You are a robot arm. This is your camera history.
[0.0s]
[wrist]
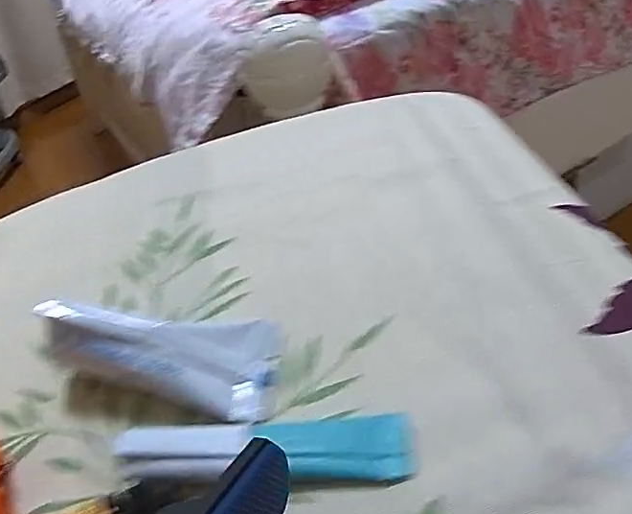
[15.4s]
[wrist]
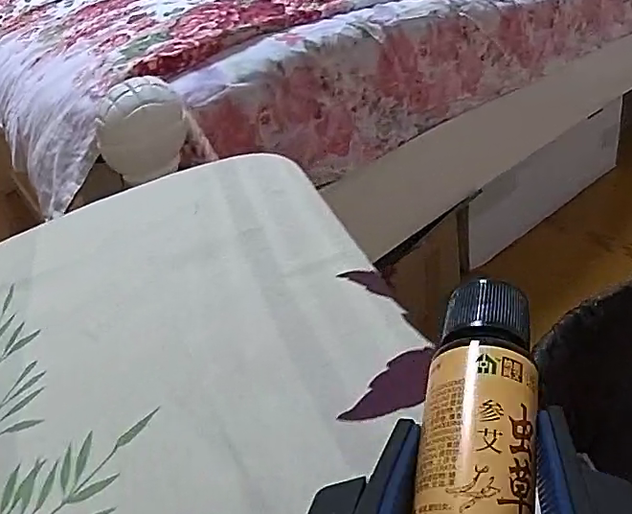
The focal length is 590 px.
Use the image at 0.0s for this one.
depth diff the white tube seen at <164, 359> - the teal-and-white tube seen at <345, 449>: 0.029 m.
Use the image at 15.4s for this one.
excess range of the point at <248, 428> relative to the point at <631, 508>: 0.125 m.
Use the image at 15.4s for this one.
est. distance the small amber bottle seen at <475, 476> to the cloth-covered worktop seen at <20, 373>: 0.224 m.
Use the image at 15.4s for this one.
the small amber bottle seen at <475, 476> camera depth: 0.095 m.
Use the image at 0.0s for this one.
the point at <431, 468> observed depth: 0.164 m.
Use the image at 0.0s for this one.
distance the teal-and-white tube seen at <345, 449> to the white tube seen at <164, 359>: 0.071 m.
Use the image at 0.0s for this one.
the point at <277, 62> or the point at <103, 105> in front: The point at <277, 62>.
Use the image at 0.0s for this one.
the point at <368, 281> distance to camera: 0.235 m.
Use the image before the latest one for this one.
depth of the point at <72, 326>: 0.205 m.
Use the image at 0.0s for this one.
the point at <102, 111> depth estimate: 1.883 m.
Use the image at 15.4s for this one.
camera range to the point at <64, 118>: 0.601 m.
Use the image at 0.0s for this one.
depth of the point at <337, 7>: 0.627 m.
